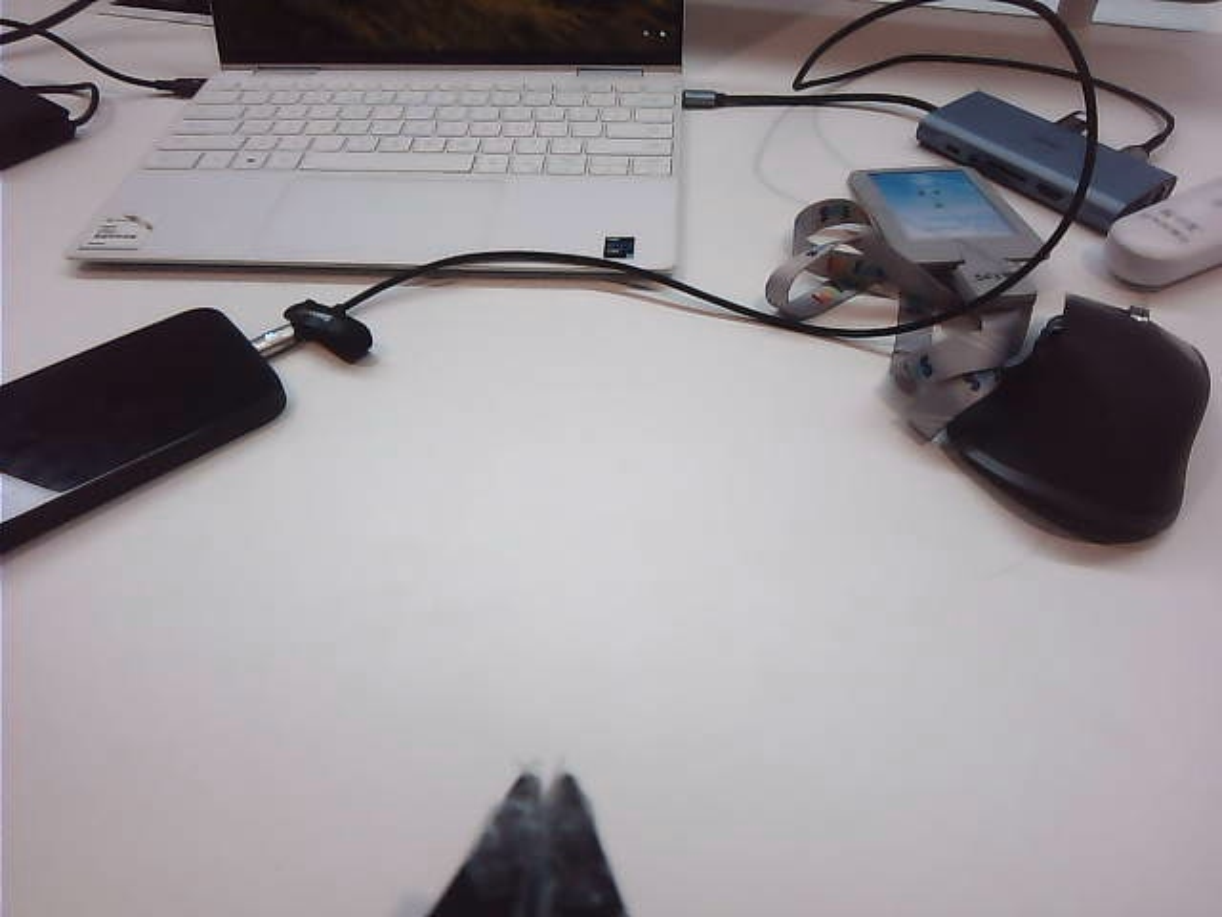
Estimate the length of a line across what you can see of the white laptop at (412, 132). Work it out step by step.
Actual size ≈ 29.2 cm
Edges: (171, 131), (679, 134)
Size in pixels = √((679 - 171)² + (134 - 131)²) = 508 px
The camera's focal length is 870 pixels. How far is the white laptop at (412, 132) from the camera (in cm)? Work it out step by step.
Distance = focal length · actual size / size in pixels = 870 · 29.2 / 508 = 50.0 cm
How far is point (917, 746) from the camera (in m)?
0.256
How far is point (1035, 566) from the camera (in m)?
0.298
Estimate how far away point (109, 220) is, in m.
0.441
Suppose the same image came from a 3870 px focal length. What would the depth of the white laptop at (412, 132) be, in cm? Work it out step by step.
Distance = focal length · actual size / size in pixels = 3870 · 29.2 / 508 = 222.4 cm
